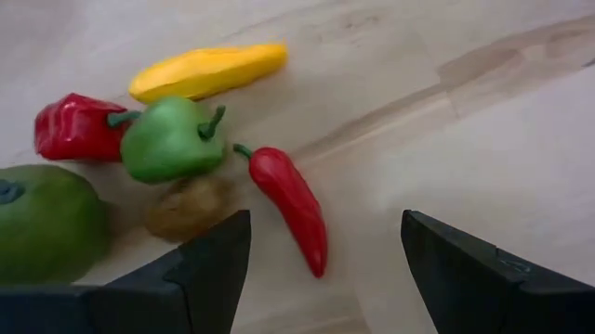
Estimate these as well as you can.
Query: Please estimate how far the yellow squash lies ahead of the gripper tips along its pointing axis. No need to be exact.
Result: Around 21 mm forward.
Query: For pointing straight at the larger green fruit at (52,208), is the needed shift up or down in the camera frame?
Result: Up, in its own frame.
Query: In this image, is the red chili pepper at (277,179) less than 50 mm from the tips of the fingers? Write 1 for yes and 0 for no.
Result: 1
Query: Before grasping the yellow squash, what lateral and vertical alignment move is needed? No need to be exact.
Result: Shift 50 mm to the left and 50 mm up.
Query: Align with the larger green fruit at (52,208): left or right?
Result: Should be left.
